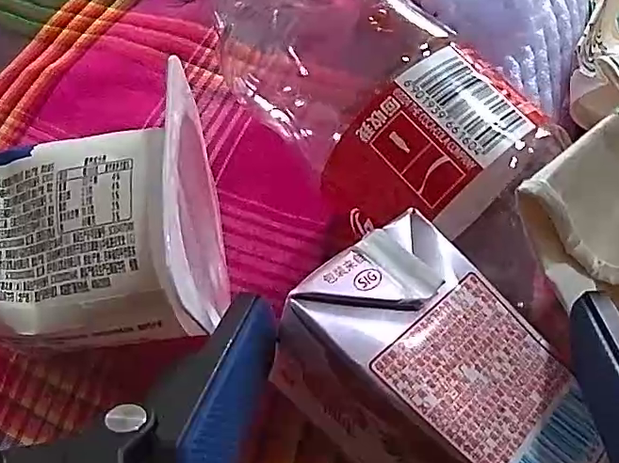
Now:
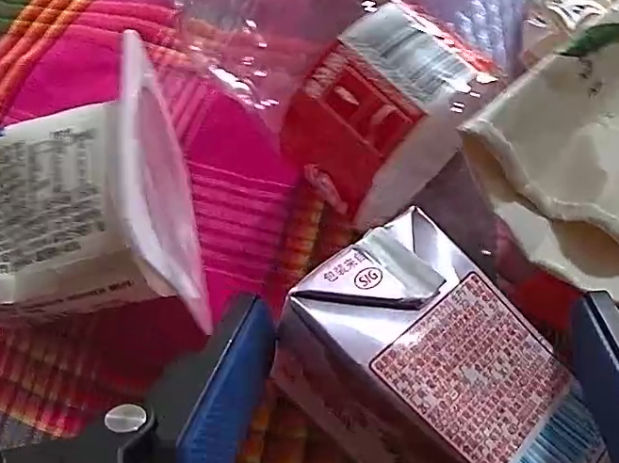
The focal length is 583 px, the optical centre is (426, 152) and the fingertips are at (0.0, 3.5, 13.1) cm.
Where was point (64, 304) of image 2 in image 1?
[88, 339]
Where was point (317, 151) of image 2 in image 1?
[363, 196]
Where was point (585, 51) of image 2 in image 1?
out of view
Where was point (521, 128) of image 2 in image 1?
[577, 189]
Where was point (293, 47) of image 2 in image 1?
[338, 80]
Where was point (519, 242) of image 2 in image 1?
[562, 297]
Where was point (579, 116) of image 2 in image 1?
out of view
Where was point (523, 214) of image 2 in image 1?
[571, 275]
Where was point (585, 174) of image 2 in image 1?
out of view
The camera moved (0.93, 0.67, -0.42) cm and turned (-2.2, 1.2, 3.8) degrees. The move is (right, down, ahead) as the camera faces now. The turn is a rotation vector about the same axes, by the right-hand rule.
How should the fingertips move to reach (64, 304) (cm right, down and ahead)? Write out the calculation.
Match in image 1: (88, 339)
Lens distortion: too large to triangulate
Estimated depth ≈ 11.1 cm
Right of the camera ≈ -8.3 cm
Down from the camera ≈ 3.5 cm
Offset = (right, down, depth) - fingertips = (-8.3, 3.5, 11.1) - (0.0, 3.5, 13.1) = (-8.3, 0.0, -2.0) cm
Between the fingers? no
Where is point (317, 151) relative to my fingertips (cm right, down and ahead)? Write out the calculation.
Match in image 1: (363, 196)
Lens distortion: small
Corrected for the turn = (363, 196) rotated by (2.2, -1.2, -3.8) degrees = (353, 178)
Parallax in x = 353 - 317 = 36 px
Pixels from centre = 353 - 426 = -73 px
Depth = (focal length × move right - pixels from centre × move ahead) / parallax = (583 × 0.93 - (-73) × (-0.42)) / 36 = (542.19 - 30.66) / 36 = 511.53 / 36 = 14.2 cm
Right of the camera = (x - centre x) × depth / focal length = (317 - 426) × 14.2 / 583 = -2.7 cm
Down from the camera = (y - centre y) × depth / focal length = (151 - 152) × 14.2 / 583 = 0.0 cm
Offset = (right, down, depth) - fingertips = (-2.7, 0.0, 14.2) - (0.0, 3.5, 13.1) = (-2.7, -3.5, 1.1) cm
Between the fingers? no
